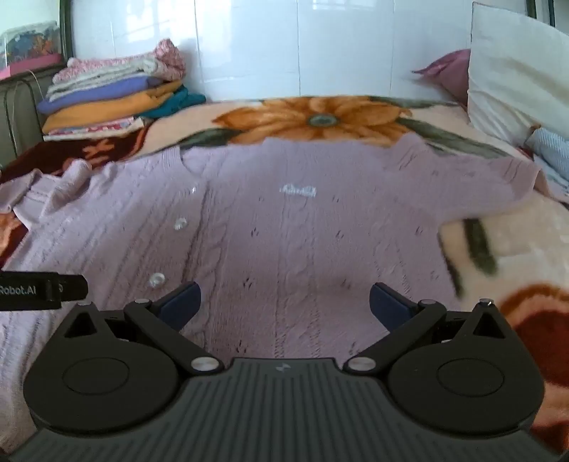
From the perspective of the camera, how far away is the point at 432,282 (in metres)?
0.18

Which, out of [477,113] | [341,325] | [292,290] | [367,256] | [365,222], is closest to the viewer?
[341,325]

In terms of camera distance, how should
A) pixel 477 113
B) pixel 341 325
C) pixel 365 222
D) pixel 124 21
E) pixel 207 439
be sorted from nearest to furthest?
pixel 207 439 < pixel 341 325 < pixel 365 222 < pixel 477 113 < pixel 124 21

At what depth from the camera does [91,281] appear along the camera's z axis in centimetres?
17.5

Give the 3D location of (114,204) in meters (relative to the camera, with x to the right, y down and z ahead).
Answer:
(-0.206, -0.023, 0.274)

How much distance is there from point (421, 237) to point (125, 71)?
78.6cm

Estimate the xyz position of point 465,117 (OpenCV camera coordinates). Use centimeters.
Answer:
(53.0, -30.9, 60.1)

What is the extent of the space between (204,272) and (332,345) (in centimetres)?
10.5

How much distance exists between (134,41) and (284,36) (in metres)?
0.54

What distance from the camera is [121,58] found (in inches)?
22.90

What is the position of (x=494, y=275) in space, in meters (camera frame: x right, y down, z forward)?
(0.186, 0.046, 0.177)

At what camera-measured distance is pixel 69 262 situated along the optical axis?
192 mm

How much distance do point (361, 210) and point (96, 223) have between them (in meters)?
0.28

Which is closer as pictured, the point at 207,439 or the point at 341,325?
the point at 207,439

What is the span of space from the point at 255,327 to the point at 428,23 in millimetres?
1057

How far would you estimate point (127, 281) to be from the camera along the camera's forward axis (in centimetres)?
17.8

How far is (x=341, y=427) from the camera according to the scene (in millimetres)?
37

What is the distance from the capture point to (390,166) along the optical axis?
30.6 centimetres

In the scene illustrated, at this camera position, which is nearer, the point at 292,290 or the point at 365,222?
the point at 292,290

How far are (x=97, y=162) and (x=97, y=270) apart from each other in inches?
17.70

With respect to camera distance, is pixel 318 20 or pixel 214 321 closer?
pixel 214 321

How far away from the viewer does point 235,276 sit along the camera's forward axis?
18.7 cm

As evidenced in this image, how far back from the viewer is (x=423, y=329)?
68 millimetres
